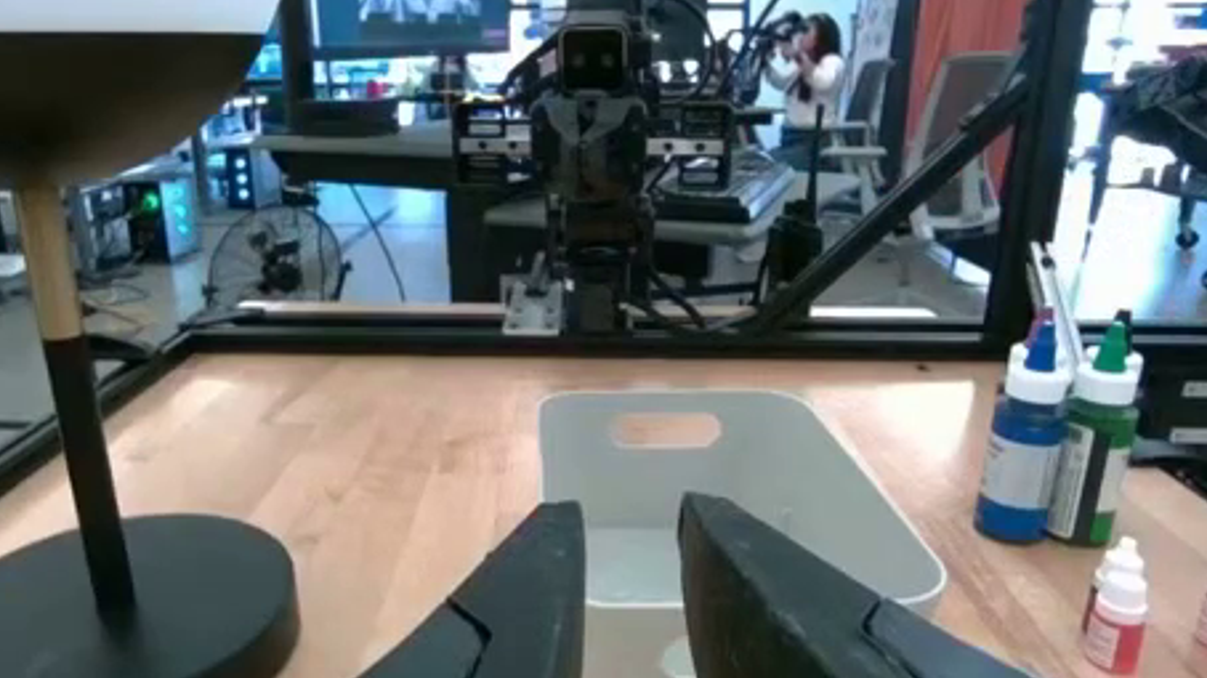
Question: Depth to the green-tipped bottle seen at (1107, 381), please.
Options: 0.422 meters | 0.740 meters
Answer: 0.422 meters

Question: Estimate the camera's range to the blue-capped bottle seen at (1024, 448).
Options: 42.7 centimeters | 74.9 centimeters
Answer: 42.7 centimeters

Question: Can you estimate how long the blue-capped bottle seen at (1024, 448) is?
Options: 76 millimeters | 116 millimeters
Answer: 116 millimeters

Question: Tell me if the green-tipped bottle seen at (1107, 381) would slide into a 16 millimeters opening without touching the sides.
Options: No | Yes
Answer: No

